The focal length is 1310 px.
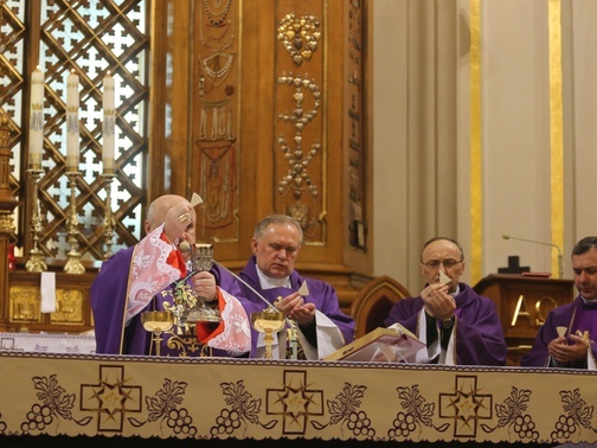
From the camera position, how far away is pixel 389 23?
31.1ft

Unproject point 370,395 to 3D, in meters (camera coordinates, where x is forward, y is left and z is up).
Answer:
(3.71, -0.20, -0.49)

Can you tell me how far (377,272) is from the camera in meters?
9.23

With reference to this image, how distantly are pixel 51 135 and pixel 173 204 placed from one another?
4.09m

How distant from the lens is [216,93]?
8.51m

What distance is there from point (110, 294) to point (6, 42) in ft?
15.0

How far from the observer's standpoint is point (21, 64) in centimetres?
895

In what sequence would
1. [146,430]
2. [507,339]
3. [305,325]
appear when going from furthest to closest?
[507,339], [305,325], [146,430]

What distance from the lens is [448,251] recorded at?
580 cm

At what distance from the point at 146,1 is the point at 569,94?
3038 millimetres

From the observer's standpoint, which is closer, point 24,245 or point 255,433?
point 255,433

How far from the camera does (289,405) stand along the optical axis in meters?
3.65

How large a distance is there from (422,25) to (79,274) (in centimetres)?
332

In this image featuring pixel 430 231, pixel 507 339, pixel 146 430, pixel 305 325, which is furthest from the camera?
pixel 430 231

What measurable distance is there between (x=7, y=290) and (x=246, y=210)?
1610 mm

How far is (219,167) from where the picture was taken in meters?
8.43

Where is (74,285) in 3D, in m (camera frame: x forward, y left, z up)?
(7.80, 1.34, -0.37)

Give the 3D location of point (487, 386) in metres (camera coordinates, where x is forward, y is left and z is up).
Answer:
(3.83, -0.55, -0.48)

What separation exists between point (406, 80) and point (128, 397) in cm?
626

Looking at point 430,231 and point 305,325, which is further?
point 430,231

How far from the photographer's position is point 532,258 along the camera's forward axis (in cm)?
874

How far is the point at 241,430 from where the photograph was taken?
11.8 ft

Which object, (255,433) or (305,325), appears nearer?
(255,433)
